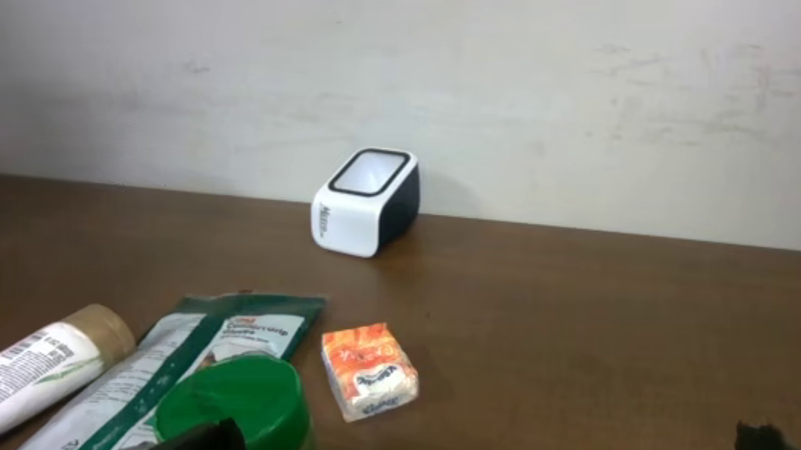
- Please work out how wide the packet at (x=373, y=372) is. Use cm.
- 5.3cm
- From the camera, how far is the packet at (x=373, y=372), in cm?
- 33.7cm, roughly.
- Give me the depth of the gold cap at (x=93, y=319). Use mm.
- The gold cap at (x=93, y=319) sits about 357mm away.
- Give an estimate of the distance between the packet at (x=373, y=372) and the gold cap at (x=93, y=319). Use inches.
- Approximately 8.4in.
